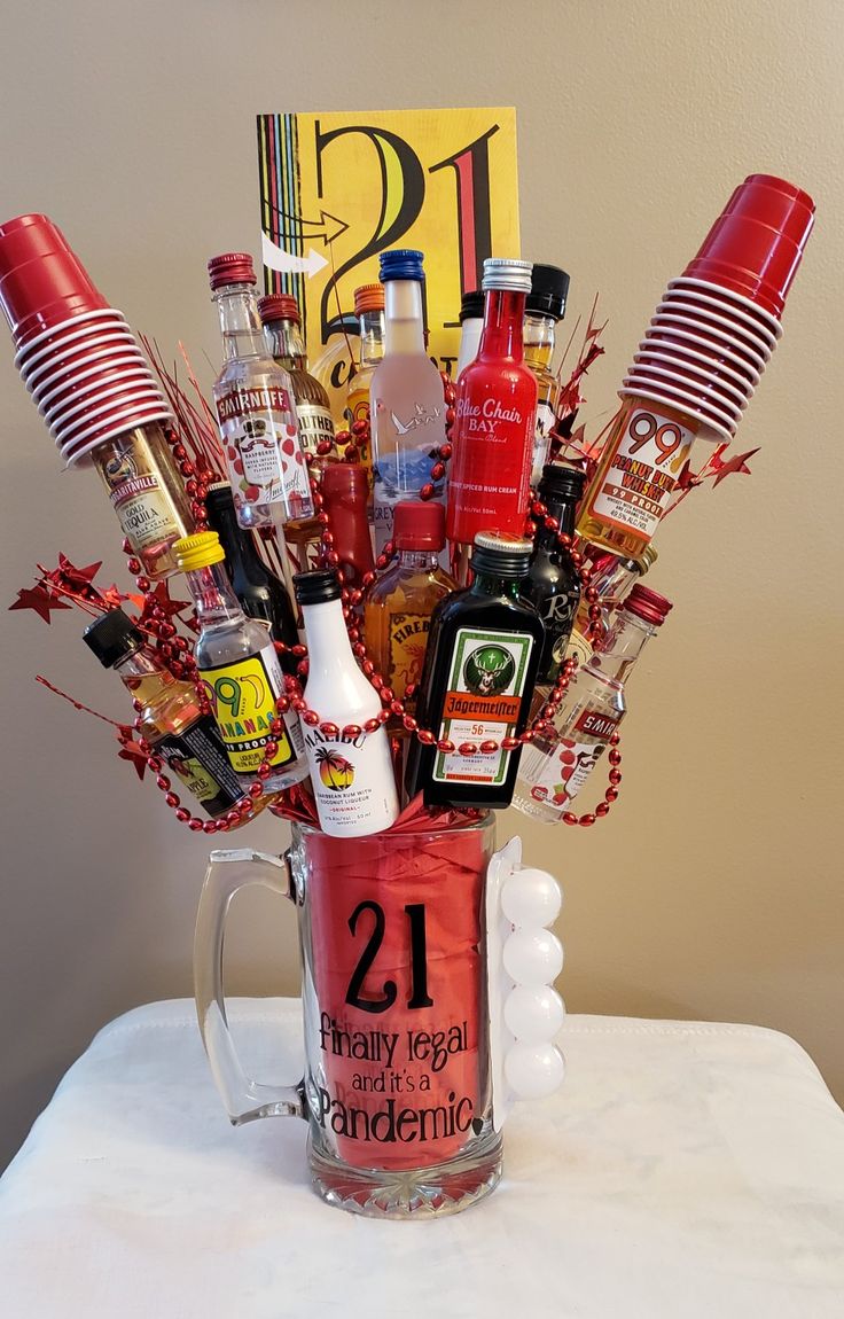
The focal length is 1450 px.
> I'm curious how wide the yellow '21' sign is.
0.129 metres
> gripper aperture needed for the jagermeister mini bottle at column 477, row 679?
0.042 metres
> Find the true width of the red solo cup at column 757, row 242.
0.048 metres
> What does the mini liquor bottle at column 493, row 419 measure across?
0.030 metres
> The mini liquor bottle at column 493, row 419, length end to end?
0.124 metres
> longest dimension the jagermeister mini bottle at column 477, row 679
0.106 metres
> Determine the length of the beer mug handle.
0.123 metres
